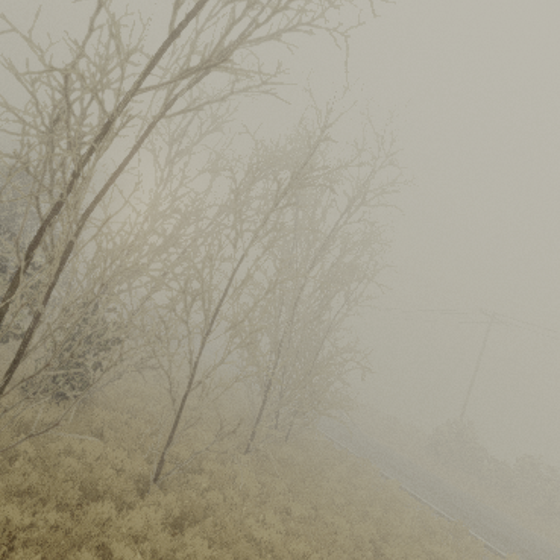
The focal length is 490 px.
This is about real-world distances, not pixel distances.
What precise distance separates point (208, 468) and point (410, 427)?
113 ft

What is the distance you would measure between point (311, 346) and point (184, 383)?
311 inches

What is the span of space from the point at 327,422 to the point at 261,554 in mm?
23721

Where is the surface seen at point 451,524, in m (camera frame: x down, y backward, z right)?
(8.31, -18.47, 5.96)

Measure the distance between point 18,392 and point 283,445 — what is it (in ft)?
33.0

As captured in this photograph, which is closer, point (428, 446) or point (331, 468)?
point (331, 468)

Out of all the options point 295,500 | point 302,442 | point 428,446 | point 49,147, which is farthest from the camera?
point 428,446

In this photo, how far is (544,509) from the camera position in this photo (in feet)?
104

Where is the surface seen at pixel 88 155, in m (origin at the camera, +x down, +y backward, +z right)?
(-1.65, -6.13, -2.50)

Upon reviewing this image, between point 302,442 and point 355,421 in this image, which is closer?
point 302,442

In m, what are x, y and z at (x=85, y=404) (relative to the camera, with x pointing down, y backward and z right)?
(3.59, -15.08, -5.81)

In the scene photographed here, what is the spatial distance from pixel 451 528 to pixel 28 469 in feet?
51.3

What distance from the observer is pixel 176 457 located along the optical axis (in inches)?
550

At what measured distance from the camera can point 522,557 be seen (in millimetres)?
18805

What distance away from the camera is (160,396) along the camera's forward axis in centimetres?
2047

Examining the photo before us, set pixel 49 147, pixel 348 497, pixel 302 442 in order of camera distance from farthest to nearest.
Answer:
pixel 302 442 → pixel 348 497 → pixel 49 147

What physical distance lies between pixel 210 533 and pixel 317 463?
1081 centimetres

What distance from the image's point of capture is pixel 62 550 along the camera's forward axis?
7457mm

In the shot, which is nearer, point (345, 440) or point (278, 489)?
point (278, 489)

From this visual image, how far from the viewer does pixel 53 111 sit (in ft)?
23.3

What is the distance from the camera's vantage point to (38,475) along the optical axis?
31.0 ft

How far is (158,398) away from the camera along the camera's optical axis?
2046 centimetres

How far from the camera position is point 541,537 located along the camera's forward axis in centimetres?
2462
